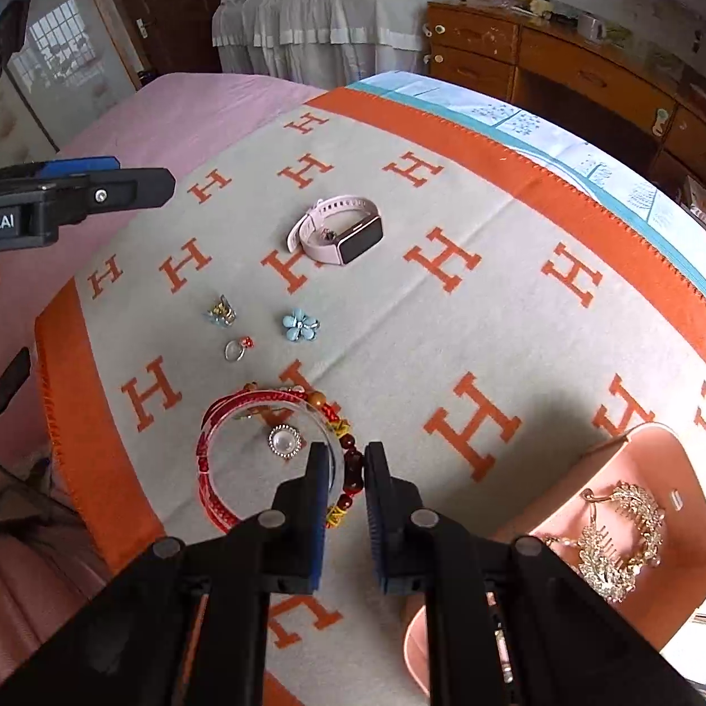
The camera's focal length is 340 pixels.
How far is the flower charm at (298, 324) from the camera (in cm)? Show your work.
Physical span ≈ 2.2 cm
Edges: (284, 326), (319, 323)
Apparent span = √((319 - 284)² + (326 - 323)²) = 35 px
Distance from the camera = focal length · physical span / apparent span = 340 · 2.2 / 35 = 21.4 cm
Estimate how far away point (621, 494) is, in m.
0.144
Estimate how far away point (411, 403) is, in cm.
19.6
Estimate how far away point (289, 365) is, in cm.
21.7
